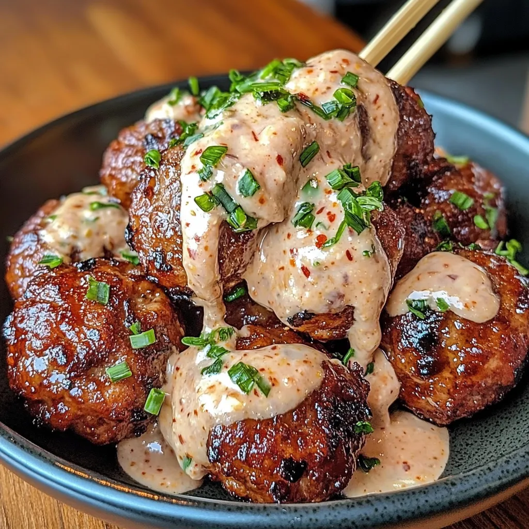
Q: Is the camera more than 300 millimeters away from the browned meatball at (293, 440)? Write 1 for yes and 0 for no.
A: 0
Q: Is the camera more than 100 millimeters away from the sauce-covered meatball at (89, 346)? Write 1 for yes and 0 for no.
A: 1
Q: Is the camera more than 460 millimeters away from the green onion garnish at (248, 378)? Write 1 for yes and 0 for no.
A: 0
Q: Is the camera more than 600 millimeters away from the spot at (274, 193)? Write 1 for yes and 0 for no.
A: 0
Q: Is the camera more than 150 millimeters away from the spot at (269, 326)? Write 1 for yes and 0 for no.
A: 1
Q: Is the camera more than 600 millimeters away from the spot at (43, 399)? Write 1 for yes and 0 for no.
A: 0
